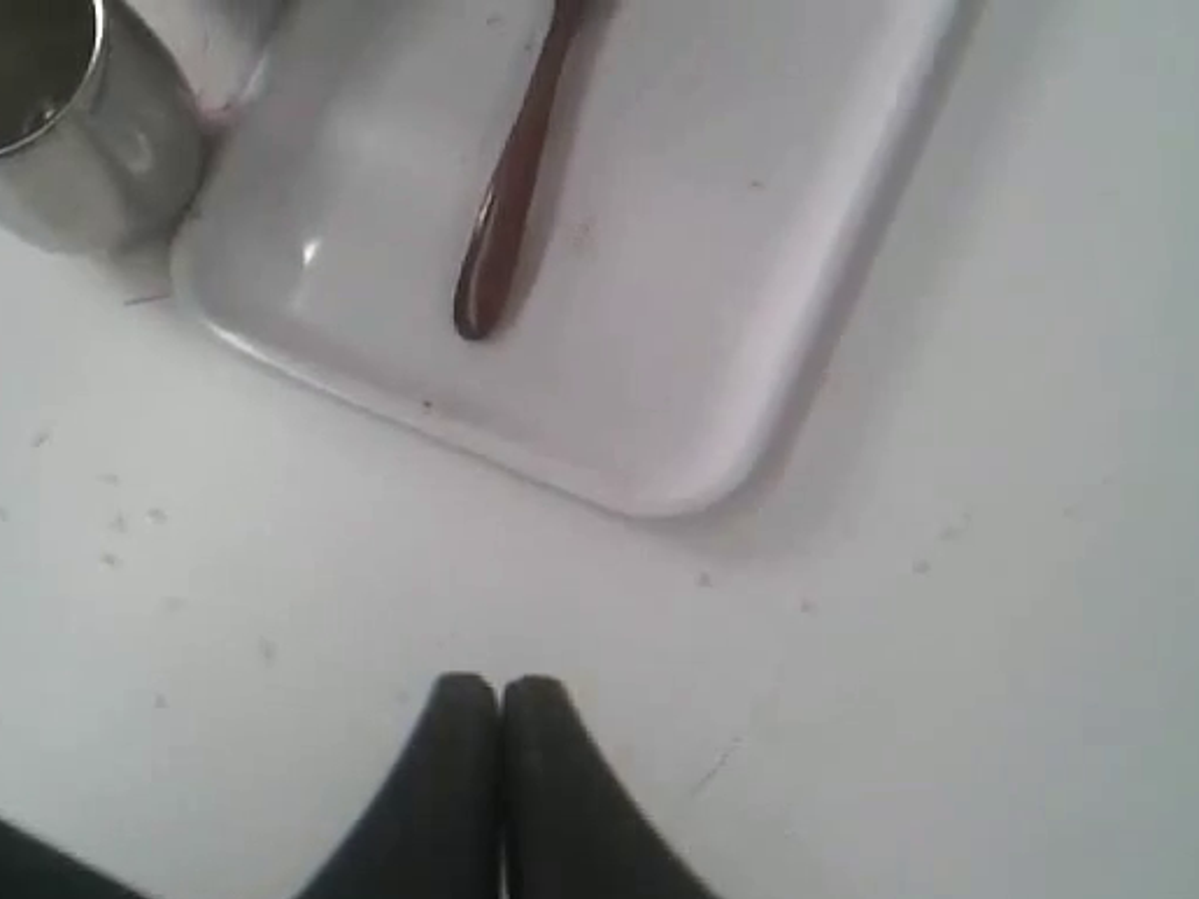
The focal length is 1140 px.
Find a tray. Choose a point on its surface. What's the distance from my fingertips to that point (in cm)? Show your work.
Where the fingertips would meet: at (478, 809), depth ≈ 12.0 cm
Tray: at (674, 446), depth ≈ 34.6 cm
Ahead = object depth - fingertip depth = 34.6 - 12.0 = 22.6 cm
Right of the fingertips ≈ 5.8 cm
Down from the fingertips ≈ -5.0 cm
Distance = √(ahead² + right² + down²) = √(22.6² + 5.8² + (-5.0)²) = 23.9 cm
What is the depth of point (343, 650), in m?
0.345
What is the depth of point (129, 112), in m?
0.334
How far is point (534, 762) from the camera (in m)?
0.098
